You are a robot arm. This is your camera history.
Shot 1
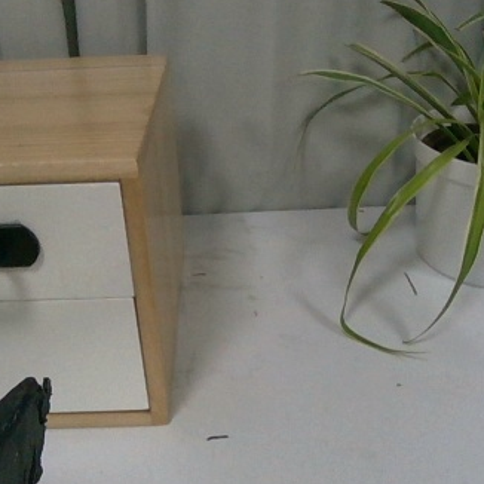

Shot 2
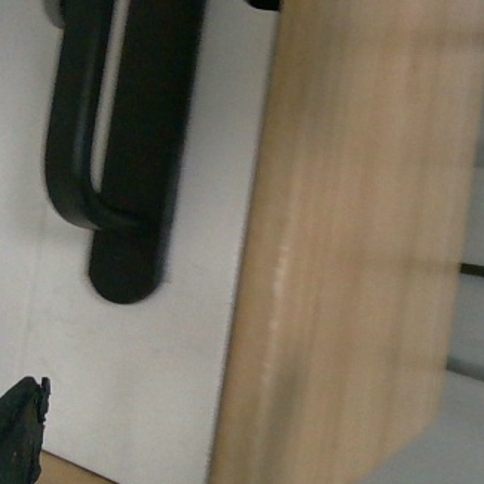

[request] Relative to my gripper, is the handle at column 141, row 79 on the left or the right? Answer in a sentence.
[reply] Aligning the TCP with the handle at column 141, row 79 requires a shift to the left.
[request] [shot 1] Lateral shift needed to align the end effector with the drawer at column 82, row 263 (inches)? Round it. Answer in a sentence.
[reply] The TCP must translate sideways to align with the drawer at column 82, row 263, by 3 inches to the left.
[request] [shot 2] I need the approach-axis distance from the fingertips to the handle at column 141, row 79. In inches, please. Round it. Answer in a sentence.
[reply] Along the tool axis, the handle at column 141, row 79 sits beyond the tool tip by 4 inches.
